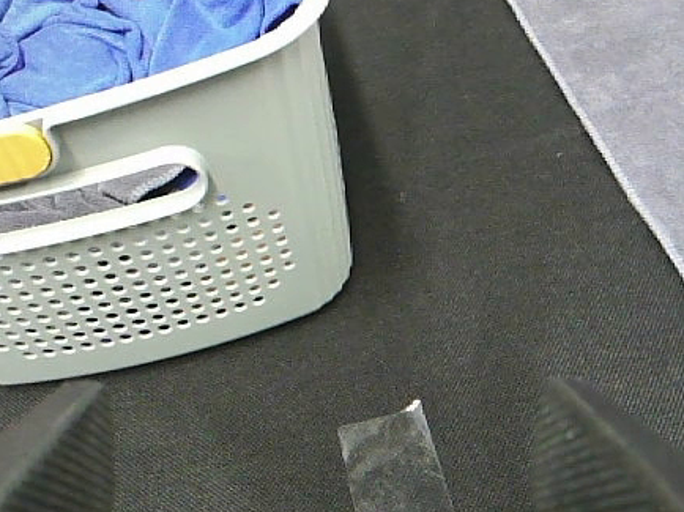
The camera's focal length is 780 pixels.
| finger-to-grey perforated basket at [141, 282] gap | 10.6 inches |
